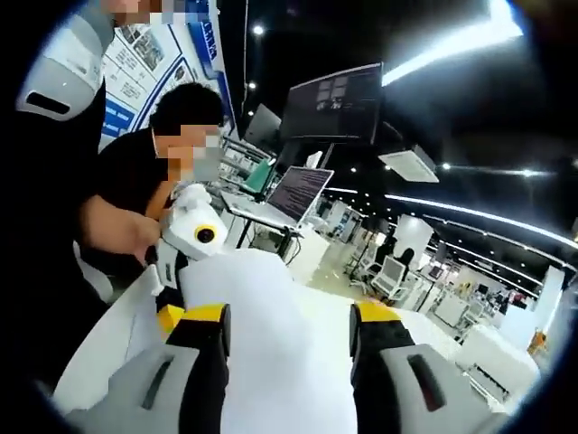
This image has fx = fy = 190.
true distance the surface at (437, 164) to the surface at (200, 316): 382cm
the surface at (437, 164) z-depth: 256cm
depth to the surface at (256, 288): 17cm
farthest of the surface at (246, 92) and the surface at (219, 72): the surface at (246, 92)
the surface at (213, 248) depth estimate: 22cm
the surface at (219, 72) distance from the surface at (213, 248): 327cm
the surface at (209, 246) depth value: 22cm
